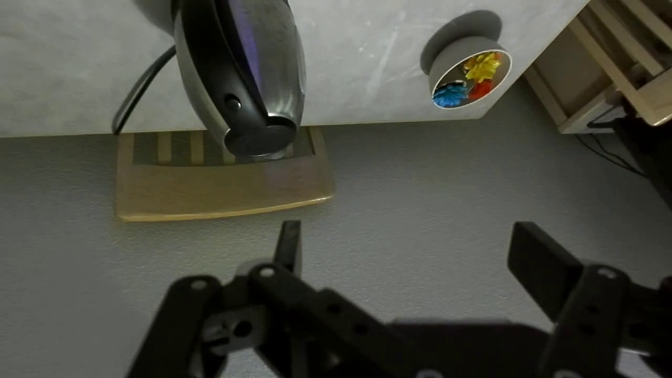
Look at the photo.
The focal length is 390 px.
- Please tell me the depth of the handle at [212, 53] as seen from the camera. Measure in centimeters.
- 38cm
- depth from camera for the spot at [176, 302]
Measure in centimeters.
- 10cm
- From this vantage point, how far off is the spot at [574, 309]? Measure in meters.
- 0.09m
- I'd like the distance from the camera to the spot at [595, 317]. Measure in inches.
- 3in
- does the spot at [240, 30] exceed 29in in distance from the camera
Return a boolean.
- false
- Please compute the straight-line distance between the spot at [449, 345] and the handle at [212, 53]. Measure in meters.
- 0.37m
